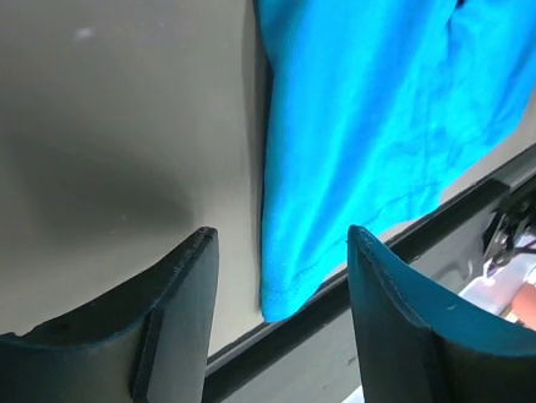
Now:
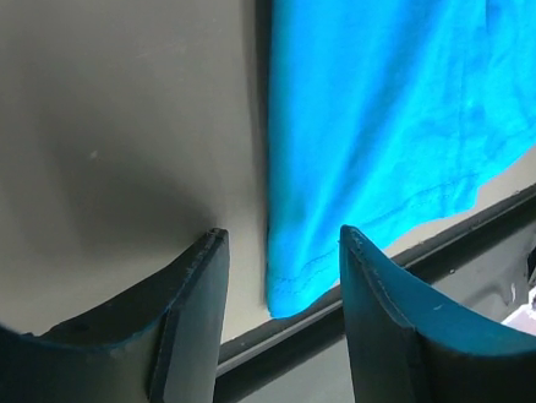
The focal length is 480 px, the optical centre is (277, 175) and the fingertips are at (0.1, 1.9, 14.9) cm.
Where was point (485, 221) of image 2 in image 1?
[445, 207]
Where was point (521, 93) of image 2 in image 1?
[477, 105]
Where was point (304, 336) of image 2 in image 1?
[291, 326]
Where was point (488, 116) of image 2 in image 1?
[449, 132]
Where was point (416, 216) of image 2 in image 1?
[387, 221]
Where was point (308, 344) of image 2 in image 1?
[297, 333]
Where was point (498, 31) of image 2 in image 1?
[458, 63]
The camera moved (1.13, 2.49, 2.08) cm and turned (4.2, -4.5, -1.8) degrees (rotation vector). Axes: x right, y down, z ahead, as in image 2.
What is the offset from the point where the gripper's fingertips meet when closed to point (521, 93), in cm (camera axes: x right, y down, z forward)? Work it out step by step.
Match in image 1: (477, 105)
Lens distortion: small
Corrected for the turn = (477, 105) rotated by (-4.2, 4.5, 1.8) degrees = (523, 146)
Disparity in y = 146 - 93 = 53 px
Pixels from centre = 146 - 175 = -29 px
Depth = (focal length * move down - pixels from centre * move ahead) / disparity = (480 * 2.49 - (-29) * 2.08) / 53 = (1195.2 - (-60.32)) / 53 = 1255.52 / 53 = 23.7 cm
Right of the camera = (x - centre x) * depth / focal length = (521 - 277) * 23.7 / 480 = 12.0 cm
Down from the camera = (y - centre y) * depth / focal length = (93 - 175) * 23.7 / 480 = -4.0 cm
From the fingertips = (right, down, depth) - fingertips = (12.0, -4.0, 23.7) - (0.1, 1.9, 14.9) = (11.9, -5.9, 8.8) cm
Between the fingers? no
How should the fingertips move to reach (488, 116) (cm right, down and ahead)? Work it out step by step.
Match in image 1: (449, 132)
Lens distortion: small
Corrected for the turn = (449, 132) rotated by (-4.2, 4.5, 1.8) degrees = (493, 173)
Disparity in y = 173 - 116 = 57 px
Pixels from centre = 173 - 175 = -2 px
Depth = (focal length * move down - pixels from centre * move ahead) / disparity = (480 * 2.49 - (-2) * 2.08) / 57 = (1195.2 - (-4.16)) / 57 = 1199.36 / 57 = 21.0 cm
Right of the camera = (x - centre x) * depth / focal length = (488 - 277) * 21.0 / 480 = 9.2 cm
Down from the camera = (y - centre y) * depth / focal length = (116 - 175) * 21.0 / 480 = -2.6 cm
From the fingertips = (right, down, depth) - fingertips = (9.2, -2.6, 21.0) - (0.1, 1.9, 14.9) = (9.1, -4.5, 6.1) cm
Between the fingers? no
